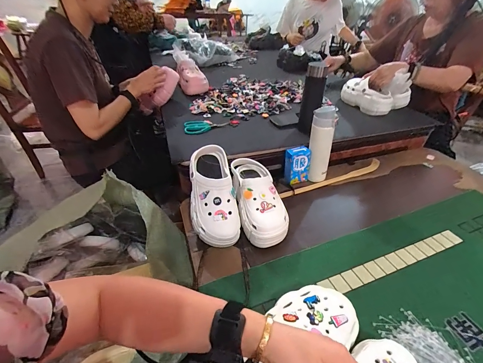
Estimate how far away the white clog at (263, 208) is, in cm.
64.8
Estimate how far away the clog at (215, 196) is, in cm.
60.1
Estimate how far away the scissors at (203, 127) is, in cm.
86.5
